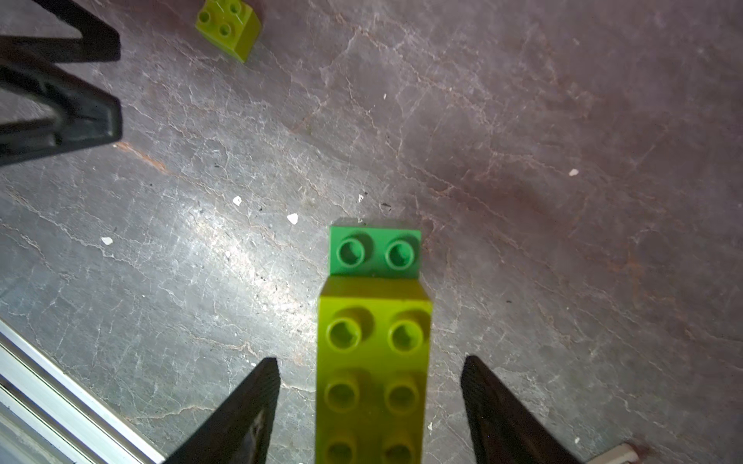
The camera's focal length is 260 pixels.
Coming at the lime oblong brick located at (x=376, y=401) from the side opposite the loose lime square brick located at (x=228, y=28): is that the left or right in the camera image?
right
Which would a vertical shutter slit moving right-to-left across the frame expose last, the lime oblong brick located at (x=376, y=401) or the loose lime square brick located at (x=228, y=28)?
the loose lime square brick
